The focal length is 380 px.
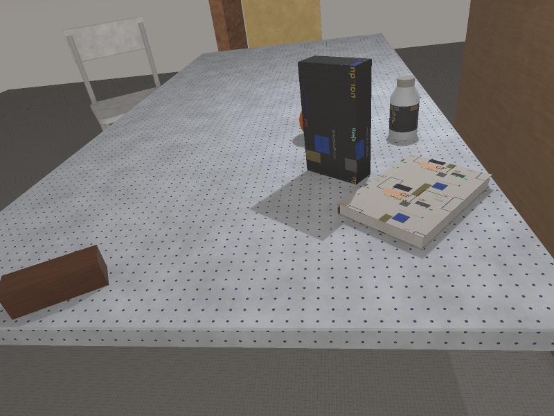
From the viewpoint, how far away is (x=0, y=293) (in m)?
0.41

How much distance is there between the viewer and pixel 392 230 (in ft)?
1.52

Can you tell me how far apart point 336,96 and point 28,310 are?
1.524 feet

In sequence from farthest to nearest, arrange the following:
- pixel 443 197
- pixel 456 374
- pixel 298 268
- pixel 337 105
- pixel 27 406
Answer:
pixel 27 406 > pixel 456 374 > pixel 337 105 > pixel 443 197 > pixel 298 268

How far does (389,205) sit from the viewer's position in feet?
1.62

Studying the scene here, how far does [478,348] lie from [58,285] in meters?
0.44

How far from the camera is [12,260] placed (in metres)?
0.53

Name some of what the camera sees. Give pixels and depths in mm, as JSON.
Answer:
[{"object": "box", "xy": [336, 116], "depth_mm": 548}, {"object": "book", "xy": [415, 199], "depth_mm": 499}, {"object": "block", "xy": [52, 281], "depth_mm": 426}, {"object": "bottle", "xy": [404, 109], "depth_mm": 669}]

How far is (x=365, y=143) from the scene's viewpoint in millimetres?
568

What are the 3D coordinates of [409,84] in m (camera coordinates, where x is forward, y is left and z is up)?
(0.655, -0.228, 0.213)

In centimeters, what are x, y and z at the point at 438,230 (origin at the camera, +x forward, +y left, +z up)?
(46.1, -19.6, -2.7)

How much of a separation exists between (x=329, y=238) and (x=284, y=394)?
74.9 centimetres

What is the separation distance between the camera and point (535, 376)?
1.01 m

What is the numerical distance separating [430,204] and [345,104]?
177mm

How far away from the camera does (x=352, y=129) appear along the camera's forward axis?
21.22 inches

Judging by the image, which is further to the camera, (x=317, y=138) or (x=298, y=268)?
(x=317, y=138)

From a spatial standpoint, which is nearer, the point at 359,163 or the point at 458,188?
the point at 458,188

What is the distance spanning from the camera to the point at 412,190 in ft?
1.70
